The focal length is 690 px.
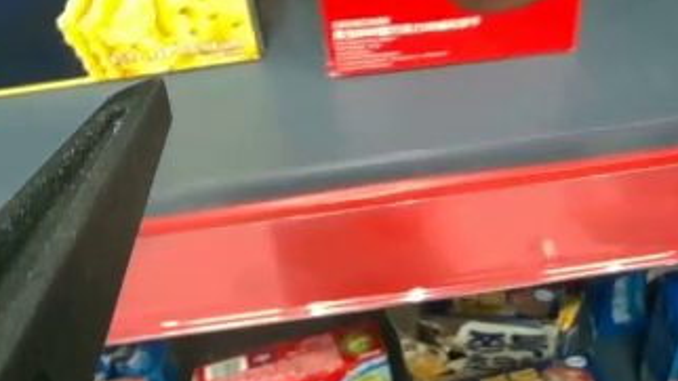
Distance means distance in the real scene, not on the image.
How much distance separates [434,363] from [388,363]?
0.049m

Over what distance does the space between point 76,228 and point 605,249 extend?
19.0cm

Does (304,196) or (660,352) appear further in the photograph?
(660,352)

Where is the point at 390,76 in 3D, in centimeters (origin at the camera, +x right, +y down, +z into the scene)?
(2.1, -4.5, 27.0)

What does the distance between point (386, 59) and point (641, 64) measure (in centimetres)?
9.9

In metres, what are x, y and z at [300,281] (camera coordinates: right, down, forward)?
(-0.012, 0.030, 0.236)

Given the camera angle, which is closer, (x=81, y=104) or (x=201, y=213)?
(x=201, y=213)

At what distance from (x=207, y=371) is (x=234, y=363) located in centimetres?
2.3

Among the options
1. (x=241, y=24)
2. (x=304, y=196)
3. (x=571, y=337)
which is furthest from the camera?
(x=571, y=337)

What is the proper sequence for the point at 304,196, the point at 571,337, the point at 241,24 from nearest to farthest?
the point at 304,196 < the point at 241,24 < the point at 571,337

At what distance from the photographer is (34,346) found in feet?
0.268

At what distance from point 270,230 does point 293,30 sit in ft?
0.371

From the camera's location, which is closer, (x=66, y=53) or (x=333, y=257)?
(x=333, y=257)

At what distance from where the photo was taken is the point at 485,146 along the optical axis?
0.232 meters

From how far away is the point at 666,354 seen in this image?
0.555 metres

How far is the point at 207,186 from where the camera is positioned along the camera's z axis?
237 millimetres

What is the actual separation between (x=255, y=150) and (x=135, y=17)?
79 millimetres

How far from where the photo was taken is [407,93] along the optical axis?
260mm

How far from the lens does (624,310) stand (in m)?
0.629

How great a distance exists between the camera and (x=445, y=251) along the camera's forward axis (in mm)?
233

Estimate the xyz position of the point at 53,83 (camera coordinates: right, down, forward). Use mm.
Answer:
(-118, -45, 294)

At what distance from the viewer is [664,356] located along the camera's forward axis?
0.560m

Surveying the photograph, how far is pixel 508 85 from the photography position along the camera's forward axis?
257mm
